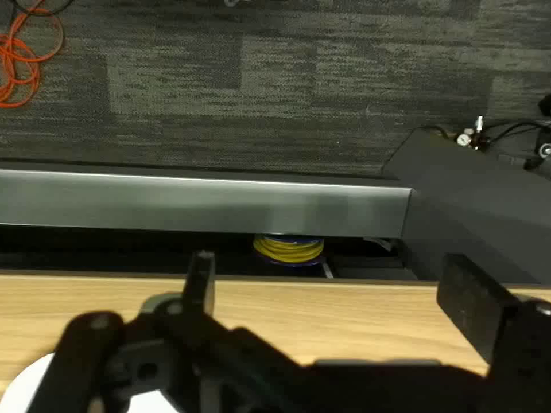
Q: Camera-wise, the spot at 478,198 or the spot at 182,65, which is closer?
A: The spot at 478,198.
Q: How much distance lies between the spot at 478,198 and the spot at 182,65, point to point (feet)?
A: 3.0 feet.
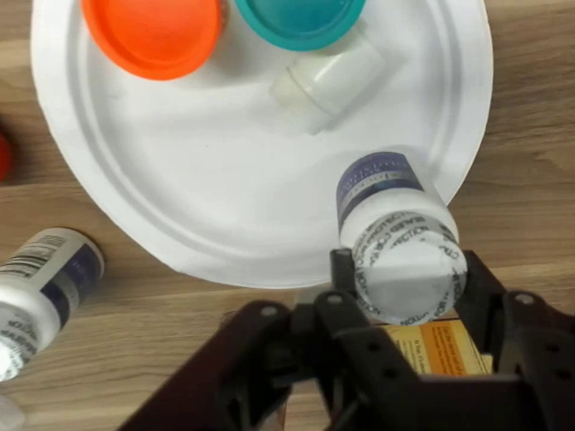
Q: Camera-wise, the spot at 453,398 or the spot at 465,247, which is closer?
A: The spot at 453,398.
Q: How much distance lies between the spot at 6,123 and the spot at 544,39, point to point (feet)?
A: 0.9 feet.
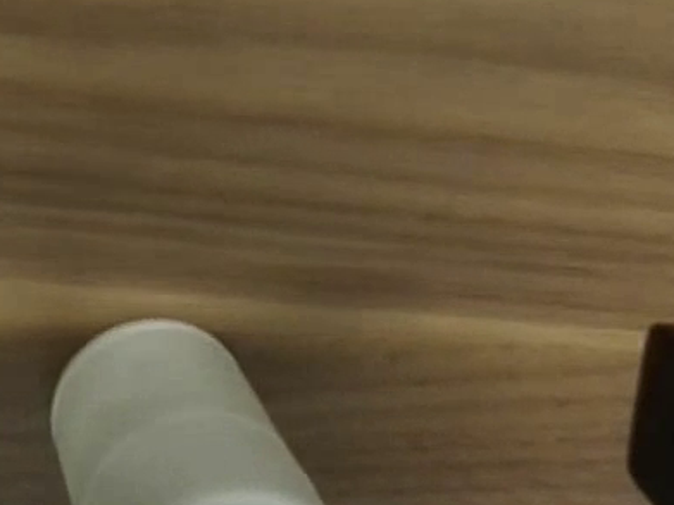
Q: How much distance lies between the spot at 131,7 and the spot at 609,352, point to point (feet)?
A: 0.3 feet.
